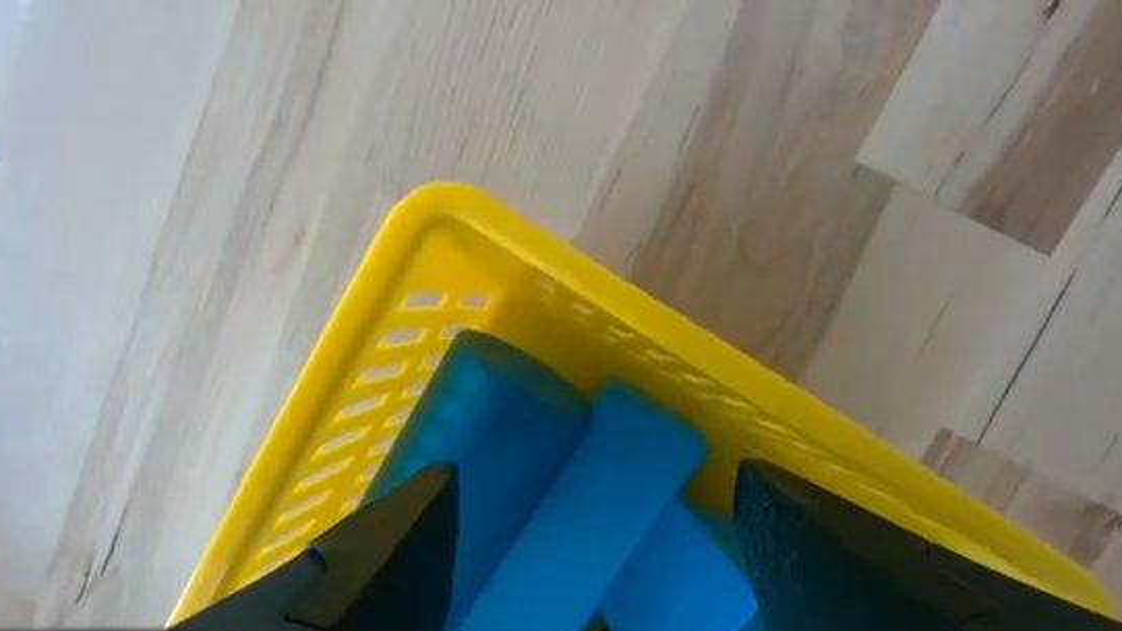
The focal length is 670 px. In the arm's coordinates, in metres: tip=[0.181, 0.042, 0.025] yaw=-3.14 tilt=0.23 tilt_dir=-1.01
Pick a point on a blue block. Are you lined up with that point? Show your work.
Blue block: pixel (638, 454)
Where the gripper would land: (611, 465)
Gap right in the picture ≈ 0.005 m
Gap up in the picture ≈ 0.002 m
Picture right, in the arm's axes = (cos(yaw), sin(yaw)) = (cos(-3.14), sin(-3.14)) = (-1.000, -0.002)
Picture up, in the arm's axes = (-sin(yaw), cos(yaw)) = (0.002, -1.000)
Move = gap right · picture right + gap up · picture up = 0.005 · (-1.000, -0.002) + 0.002 · (0.002, -1.000) = (-0.005, -0.002) m
Goal = tip + move = (0.181, 0.042) + (-0.005, -0.002) = (0.176, 0.040) m
Length of the move = √((-0.005)² + (-0.002)²) = 0.005 m
Lined up (within 0.02 m)? 0.005 < 0.02, so yes
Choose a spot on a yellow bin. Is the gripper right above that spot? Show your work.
Yellow bin: pixel (543, 307)
Where the gripper would land: (611, 465)
Gap right in the picture ≈ -0.016 m
Gap up in the picture ≈ 0.028 m
Picture right, in the arm's axes = (cos(yaw), sin(yaw)) = (cos(-3.14), sin(-3.14)) = (-1.000, -0.002)
Picture up, in the arm's axes = (-sin(yaw), cos(yaw)) = (0.002, -1.000)
Move = gap right · picture right + gap up · picture up = -0.016 · (-1.000, -0.002) + 0.028 · (0.002, -1.000) = (0.016, -0.028) m
Goal = tip + move = (0.181, 0.042) + (0.016, -0.028) = (0.197, 0.014) m
Length of the move = √(0.016² + (-0.028)²) = 0.032 m
Lined up (within 0.02 m)? 0.032 ≥ 0.02, so no
